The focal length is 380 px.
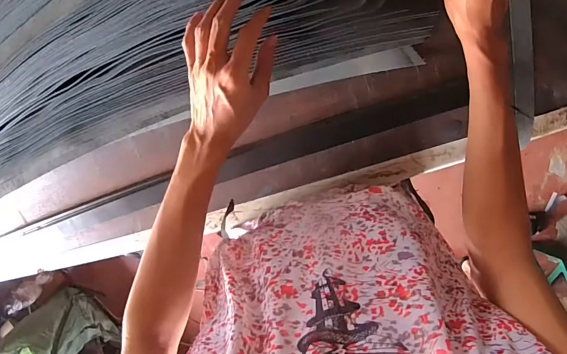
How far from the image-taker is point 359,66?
0.42 metres

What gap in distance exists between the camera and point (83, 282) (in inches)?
76.04

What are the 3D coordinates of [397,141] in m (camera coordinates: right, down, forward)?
(0.146, -0.045, 0.470)

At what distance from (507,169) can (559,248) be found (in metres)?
1.66

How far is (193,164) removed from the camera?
0.38 metres

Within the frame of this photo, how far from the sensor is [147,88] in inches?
18.04

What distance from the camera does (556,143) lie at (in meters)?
1.23

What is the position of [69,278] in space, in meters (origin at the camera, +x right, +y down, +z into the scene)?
(-1.240, 0.589, 1.867)

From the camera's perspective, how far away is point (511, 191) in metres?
0.33

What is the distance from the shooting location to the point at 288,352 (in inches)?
9.63

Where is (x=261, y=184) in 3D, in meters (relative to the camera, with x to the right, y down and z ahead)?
(-0.030, 0.010, 0.514)

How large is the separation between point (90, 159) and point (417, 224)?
0.49 meters

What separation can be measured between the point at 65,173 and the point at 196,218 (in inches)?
13.52

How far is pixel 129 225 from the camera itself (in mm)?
622

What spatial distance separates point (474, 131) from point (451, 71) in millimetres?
100

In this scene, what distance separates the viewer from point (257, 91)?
0.37m
